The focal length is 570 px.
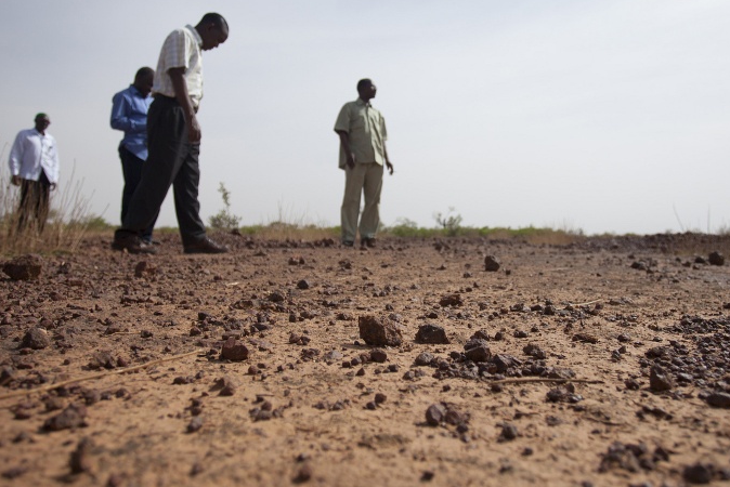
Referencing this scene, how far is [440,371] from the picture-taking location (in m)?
2.17

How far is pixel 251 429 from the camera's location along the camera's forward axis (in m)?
1.68

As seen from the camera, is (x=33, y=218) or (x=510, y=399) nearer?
(x=510, y=399)

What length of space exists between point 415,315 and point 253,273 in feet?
6.28

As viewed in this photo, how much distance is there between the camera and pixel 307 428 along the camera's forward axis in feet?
5.56

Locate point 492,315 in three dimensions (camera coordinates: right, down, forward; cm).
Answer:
(70, 39, 313)

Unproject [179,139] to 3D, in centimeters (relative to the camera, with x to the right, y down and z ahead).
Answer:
(-177, -101, 550)

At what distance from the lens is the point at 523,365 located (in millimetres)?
2218

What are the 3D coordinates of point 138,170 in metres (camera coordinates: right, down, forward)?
(-2.82, -0.92, 7.23)

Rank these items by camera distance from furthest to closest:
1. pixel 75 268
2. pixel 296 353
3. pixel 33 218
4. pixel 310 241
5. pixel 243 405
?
pixel 310 241 → pixel 33 218 → pixel 75 268 → pixel 296 353 → pixel 243 405

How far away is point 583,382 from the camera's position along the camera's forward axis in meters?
2.04

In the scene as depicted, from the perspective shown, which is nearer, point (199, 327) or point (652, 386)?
point (652, 386)

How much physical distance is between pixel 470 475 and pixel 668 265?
5.26m

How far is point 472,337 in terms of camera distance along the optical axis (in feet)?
8.36

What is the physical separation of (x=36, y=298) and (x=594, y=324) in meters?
3.09

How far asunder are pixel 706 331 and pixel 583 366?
98cm

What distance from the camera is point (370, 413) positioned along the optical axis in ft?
5.91

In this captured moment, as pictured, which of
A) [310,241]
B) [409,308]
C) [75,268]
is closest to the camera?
[409,308]

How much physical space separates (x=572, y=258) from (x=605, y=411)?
5196 mm

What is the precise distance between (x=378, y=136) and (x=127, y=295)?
503 cm

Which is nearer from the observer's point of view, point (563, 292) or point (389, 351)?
point (389, 351)

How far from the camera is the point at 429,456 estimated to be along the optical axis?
5.01 ft

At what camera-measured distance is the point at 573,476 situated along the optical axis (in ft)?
4.63
